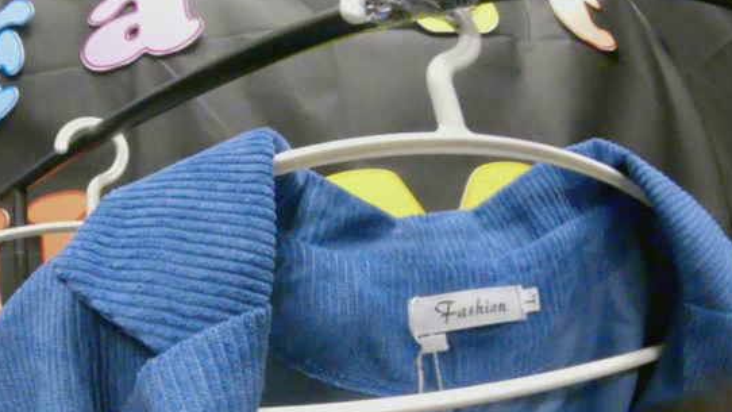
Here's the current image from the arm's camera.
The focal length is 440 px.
Which is closest to the camera between point [123, 101] and point [237, 368]? Reply in plain English.
Weighing point [123, 101] against point [237, 368] for camera distance, the nearer is point [237, 368].
What's the camera depth reading for point [450, 197], in mm? Reply in plain English.
The photo places point [450, 197] at a depth of 638 millimetres.
the depth at point [403, 293], in mm? Reply in plain English.
Measured from the camera, point [403, 293] is 145 millimetres away.
Of point [465, 29] and point [396, 54], which lies nearer to the camera? Reply in plain English.
In this photo, of point [465, 29] and point [396, 54], the one closer to the camera is point [465, 29].
Compute the depth of point [195, 62] in camera coordinates. (in mm) Reply in plain English.
The depth of point [195, 62] is 628 millimetres.
How far from point [123, 101] is point [403, 293], in mm? Reply in plain English.
The vector from point [403, 293] to point [123, 101] has a length of 624 millimetres.
